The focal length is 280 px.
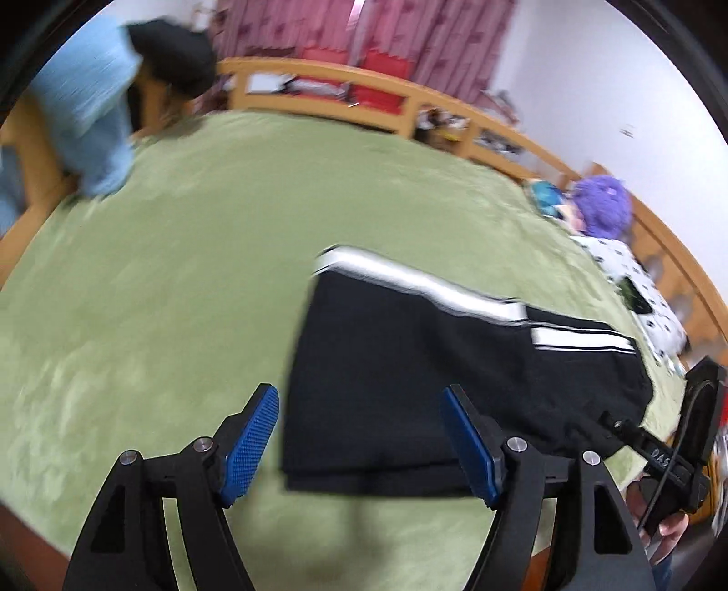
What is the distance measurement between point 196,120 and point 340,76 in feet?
1.764

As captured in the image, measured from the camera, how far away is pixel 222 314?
0.878 ft

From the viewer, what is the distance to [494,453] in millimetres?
68

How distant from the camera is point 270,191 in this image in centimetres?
46.1

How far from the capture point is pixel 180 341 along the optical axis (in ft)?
0.765

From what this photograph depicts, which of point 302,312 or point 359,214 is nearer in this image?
point 302,312

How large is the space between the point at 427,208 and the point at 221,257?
0.442m

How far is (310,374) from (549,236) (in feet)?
3.026

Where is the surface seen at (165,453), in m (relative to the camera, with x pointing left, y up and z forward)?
(0.153, -0.109, 0.163)

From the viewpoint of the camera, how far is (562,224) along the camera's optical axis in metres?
0.893

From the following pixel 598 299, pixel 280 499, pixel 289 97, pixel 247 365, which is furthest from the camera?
pixel 289 97

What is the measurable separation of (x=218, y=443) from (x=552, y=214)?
125.3cm

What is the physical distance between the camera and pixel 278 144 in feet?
2.124

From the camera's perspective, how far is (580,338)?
376 mm

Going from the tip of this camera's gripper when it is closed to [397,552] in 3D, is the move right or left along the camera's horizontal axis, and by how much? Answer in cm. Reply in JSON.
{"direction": "right", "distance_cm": 3.1}

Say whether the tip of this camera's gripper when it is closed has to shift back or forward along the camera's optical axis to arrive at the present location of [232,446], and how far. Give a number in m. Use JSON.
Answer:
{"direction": "back", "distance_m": 0.059}

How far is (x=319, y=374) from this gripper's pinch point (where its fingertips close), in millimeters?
114

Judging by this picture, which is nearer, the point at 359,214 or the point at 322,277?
the point at 322,277

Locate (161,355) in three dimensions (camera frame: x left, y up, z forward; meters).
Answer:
(0.188, -0.038, 0.217)

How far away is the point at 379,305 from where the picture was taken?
297mm

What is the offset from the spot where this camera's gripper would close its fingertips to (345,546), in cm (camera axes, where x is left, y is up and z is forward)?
(1.0, -14.0, 2.8)

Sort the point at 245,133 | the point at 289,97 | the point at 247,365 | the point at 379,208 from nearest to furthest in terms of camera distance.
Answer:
the point at 247,365 → the point at 379,208 → the point at 245,133 → the point at 289,97

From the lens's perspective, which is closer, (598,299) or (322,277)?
(322,277)

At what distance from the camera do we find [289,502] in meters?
0.172

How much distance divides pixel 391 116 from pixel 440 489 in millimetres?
1126

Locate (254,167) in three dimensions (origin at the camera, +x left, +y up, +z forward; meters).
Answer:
(0.229, 0.327, 0.521)

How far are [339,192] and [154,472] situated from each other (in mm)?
542
